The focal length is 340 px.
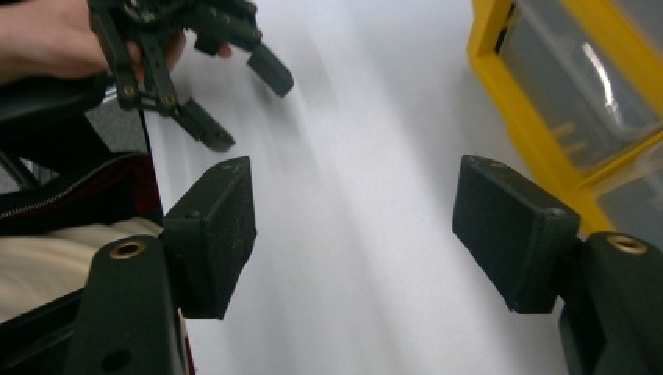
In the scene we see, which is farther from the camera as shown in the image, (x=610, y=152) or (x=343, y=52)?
(x=343, y=52)

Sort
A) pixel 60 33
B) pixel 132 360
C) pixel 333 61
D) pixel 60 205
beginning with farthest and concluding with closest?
pixel 60 205 → pixel 333 61 → pixel 60 33 → pixel 132 360

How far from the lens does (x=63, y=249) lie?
0.325 meters

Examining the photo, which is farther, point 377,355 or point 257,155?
point 257,155

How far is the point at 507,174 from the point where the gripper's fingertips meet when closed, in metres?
0.045

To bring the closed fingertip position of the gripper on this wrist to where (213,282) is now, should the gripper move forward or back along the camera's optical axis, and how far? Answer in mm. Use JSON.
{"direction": "back", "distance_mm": 38}

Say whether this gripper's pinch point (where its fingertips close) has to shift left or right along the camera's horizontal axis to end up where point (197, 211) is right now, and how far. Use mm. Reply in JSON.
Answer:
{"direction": "left", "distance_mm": 37}

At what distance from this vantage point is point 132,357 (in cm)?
4.8

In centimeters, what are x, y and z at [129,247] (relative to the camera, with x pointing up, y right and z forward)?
(-1.3, -4.3, 7.2)

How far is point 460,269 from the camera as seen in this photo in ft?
0.801

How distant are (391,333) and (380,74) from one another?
21.7 centimetres

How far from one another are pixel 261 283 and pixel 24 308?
0.615ft

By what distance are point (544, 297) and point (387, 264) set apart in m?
0.179

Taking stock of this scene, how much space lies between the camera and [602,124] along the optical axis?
0.184 meters

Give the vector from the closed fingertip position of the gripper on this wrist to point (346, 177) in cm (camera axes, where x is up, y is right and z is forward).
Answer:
(1.5, 0.4, 17.0)

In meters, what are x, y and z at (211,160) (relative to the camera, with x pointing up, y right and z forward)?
(0.025, -0.109, 0.310)

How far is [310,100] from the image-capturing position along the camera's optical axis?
31.1cm

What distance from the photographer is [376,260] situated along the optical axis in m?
0.257

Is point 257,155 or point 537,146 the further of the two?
point 257,155

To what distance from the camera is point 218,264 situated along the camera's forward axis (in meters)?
0.076

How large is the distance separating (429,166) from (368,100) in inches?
3.17

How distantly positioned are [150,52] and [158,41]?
0.042 ft

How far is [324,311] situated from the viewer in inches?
9.90

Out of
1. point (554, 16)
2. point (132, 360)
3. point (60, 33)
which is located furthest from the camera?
point (60, 33)

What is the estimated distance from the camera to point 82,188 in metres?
0.369

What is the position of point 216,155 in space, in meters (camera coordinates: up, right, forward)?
(0.029, -0.105, 0.311)

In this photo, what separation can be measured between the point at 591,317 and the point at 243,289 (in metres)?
0.242
